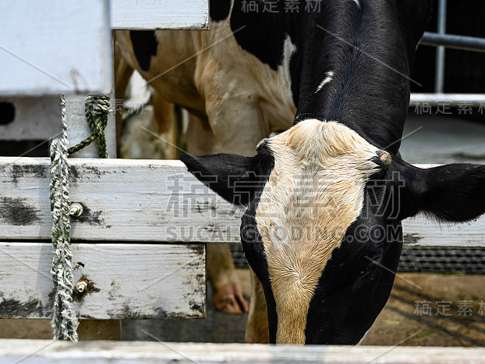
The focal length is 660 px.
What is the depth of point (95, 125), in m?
2.37
